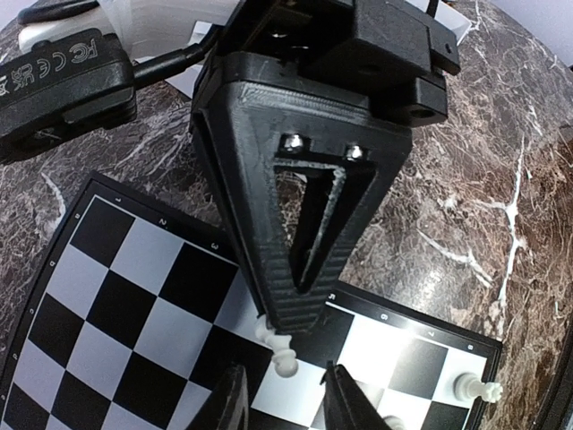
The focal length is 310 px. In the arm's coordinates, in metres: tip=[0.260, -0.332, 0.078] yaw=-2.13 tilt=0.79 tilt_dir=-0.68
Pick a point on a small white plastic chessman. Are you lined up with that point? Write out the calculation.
Small white plastic chessman: pixel (285, 362)
Spot straight below the gripper: (285, 377)
Error right in the image ~ 0.000 m
Error up in the image ~ 0.005 m
Image right, in the arm's axes = (cos(yaw), sin(yaw)) = (cos(-2.13), sin(-2.13)) = (-0.531, -0.848)
Image up, in the arm's axes = (-sin(yaw), cos(yaw)) = (0.848, -0.531)
Move = error right * image right + error up * image up = 0.000 * (-0.531, -0.848) + 0.005 * (0.848, -0.531) = (0.004, -0.003) m
Goal = tip + move = (0.260, -0.332) + (0.004, -0.003) = (0.264, -0.335) m
Distance to move = sqrt(0.004**2 + (-0.003)**2) = 0.005 m
Lined up (within 0.02 m)? 0.005 < 0.02, so yes
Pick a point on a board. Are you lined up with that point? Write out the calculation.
Board: pixel (140, 313)
Spot straight below the gripper: (285, 377)
Error right in the image ~ -0.068 m
Error up in the image ~ 0.022 m
Image right, in the arm's axes = (cos(yaw), sin(yaw)) = (cos(-2.13), sin(-2.13)) = (-0.531, -0.848)
Image up, in the arm's axes = (-sin(yaw), cos(yaw)) = (0.848, -0.531)
Move = error right * image right + error up * image up = -0.068 * (-0.531, -0.848) + 0.022 * (0.848, -0.531) = (0.055, 0.046) m
Goal = tip + move = (0.260, -0.332) + (0.055, 0.046) = (0.315, -0.286) m
Distance to move = sqrt(0.055**2 + 0.046**2) = 0.072 m
Lined up (within 0.02 m)? 0.072 >= 0.02, so no
